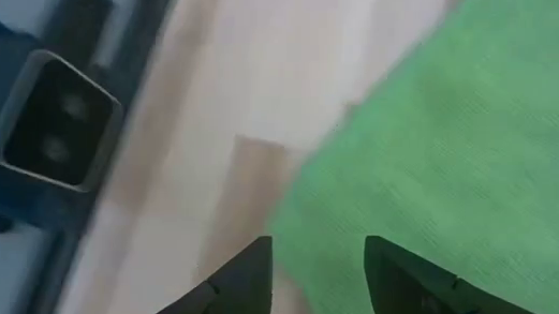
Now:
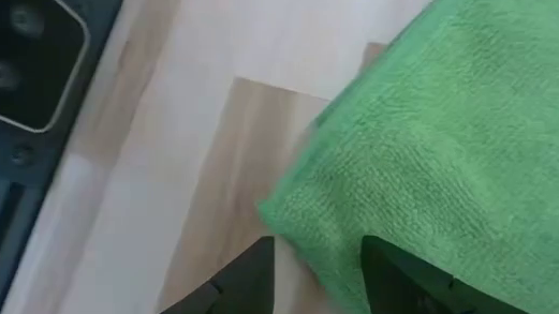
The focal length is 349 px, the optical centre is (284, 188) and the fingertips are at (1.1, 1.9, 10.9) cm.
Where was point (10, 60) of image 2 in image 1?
[61, 137]
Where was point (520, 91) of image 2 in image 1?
[469, 138]
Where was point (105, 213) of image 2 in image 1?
[132, 252]
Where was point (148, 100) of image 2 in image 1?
[167, 156]
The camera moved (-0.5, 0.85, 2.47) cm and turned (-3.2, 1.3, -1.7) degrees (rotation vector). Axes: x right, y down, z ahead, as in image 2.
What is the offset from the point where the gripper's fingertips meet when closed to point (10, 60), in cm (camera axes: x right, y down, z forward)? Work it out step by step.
Match in image 1: (61, 137)
Lens distortion: small
Without the rotation = (61, 137) rotated by (3.2, -1.3, 1.7) degrees = (49, 109)
Disparity in y = 109 − 60 = 49 px
Pixels from centre = 109 − 188 = -79 px
Depth = (focal length × move down − pixels from centre × move ahead) ÷ disparity = (349 × 0.85 − (-79) × 2.47) ÷ 49 = (296.65 − (-195.13)) ÷ 49 = 491.78 ÷ 49 = 10.0 cm
Right of the camera ≈ -8.0 cm
Down from the camera ≈ -3.7 cm
Offset = (right, down, depth) − fingertips = (-8.0, -3.7, 10.0) − (1.1, 1.9, 10.9) = (-9.1, -5.6, -0.9) cm
Is that point where the fingertips would close? no
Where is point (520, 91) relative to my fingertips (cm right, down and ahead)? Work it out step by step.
Match in image 1: (469, 138)
Lens distortion: small
Without the rotation = (469, 138) rotated by (3.2, -1.3, 1.7) degrees = (462, 124)
Disparity in x = 462 − 520 = -58 px
Pixels from centre = 462 − 284 = 178 px
Depth = (focal length × move right − pixels from centre × move ahead) ÷ disparity = (349 × (-0.5) − 178 × 2.47) ÷ (-58) = (-174.5 − 439.66) ÷ (-58) = -614.16 ÷ (-58) = 10.6 cm
Right of the camera = (x − centre x) × depth ÷ focal length = (520 − 284) × 10.6 ÷ 349 = 7.2 cm
Down from the camera = (y − centre y) × depth ÷ focal length = (91 − 188) × 10.6 ÷ 349 = -2.9 cm
Offset = (right, down, depth) − fingertips = (7.2, -2.9, 10.6) − (1.1, 1.9, 10.9) = (6.1, -4.8, -0.3) cm
Is that point where the fingertips would close? no
